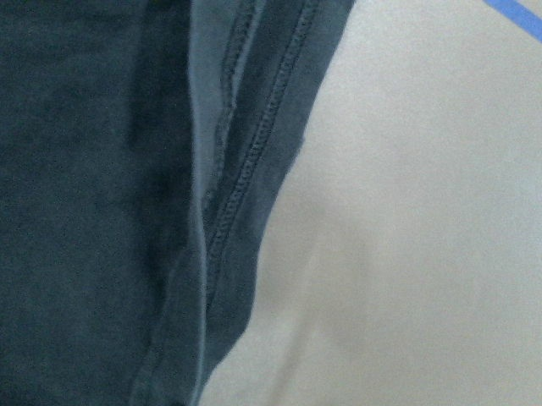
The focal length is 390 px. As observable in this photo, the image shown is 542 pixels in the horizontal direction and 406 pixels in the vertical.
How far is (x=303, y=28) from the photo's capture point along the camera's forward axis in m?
0.148

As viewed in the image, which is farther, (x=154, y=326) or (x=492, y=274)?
(x=492, y=274)

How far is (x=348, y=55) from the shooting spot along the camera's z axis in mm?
161

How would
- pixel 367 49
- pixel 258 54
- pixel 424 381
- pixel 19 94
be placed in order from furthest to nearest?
pixel 424 381 → pixel 367 49 → pixel 258 54 → pixel 19 94

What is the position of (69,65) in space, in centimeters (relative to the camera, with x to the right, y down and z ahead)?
(-6.3, -4.3, 12.2)

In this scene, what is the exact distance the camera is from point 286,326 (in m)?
0.161

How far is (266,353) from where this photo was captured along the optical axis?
0.521 feet

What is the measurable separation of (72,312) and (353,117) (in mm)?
126

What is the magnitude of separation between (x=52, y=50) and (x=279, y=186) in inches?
3.49

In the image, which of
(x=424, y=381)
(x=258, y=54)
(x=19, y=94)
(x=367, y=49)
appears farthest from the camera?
(x=424, y=381)

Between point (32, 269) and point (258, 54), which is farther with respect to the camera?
point (258, 54)

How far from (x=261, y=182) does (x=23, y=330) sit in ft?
0.300

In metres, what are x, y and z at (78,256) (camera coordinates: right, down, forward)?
(-0.062, 0.018, 0.125)

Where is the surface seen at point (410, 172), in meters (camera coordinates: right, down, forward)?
(0.062, -0.013, 0.176)

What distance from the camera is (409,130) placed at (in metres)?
0.174

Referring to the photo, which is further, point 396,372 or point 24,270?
point 396,372

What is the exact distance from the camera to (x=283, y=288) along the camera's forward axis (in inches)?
6.26

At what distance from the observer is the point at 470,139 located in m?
0.186

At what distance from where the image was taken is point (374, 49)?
16.5cm

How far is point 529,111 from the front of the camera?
198 millimetres

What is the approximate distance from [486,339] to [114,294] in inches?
7.13

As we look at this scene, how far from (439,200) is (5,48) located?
0.177m

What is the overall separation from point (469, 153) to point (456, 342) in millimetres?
93
